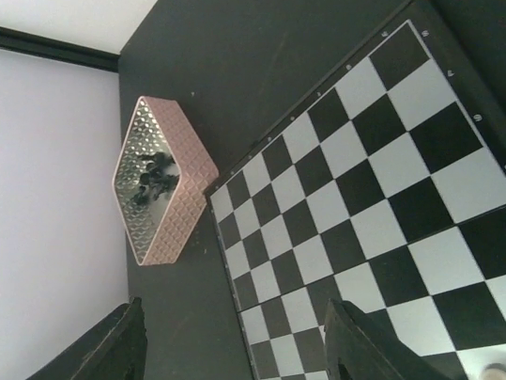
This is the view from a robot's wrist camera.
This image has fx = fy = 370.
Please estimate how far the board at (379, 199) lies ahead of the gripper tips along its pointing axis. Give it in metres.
0.149
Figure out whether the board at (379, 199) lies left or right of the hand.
right
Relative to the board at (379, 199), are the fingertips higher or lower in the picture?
lower
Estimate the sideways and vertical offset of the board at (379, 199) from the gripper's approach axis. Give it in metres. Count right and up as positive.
(0.099, -0.039)
